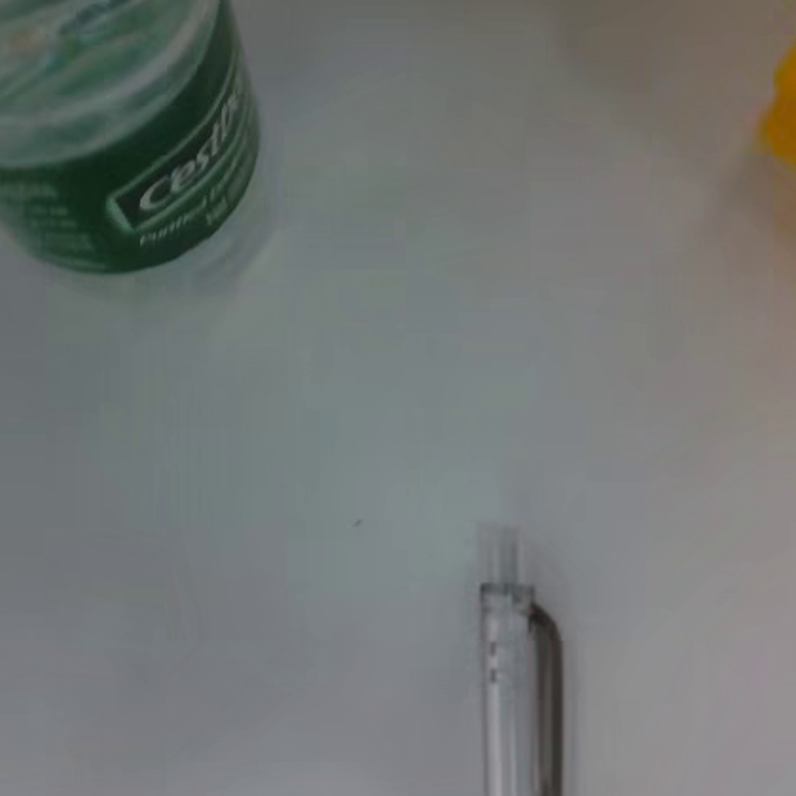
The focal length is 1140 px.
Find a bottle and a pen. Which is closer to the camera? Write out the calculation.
Bottle: pixel (59, 82), depth ≈ 16.9 cm
Pen: pixel (520, 707), depth ≈ 23.5 cm
Depths: 16.9 < 23.5
Answer: bottle
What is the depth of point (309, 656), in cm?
24.3
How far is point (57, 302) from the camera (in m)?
0.266
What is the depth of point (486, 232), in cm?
26.1
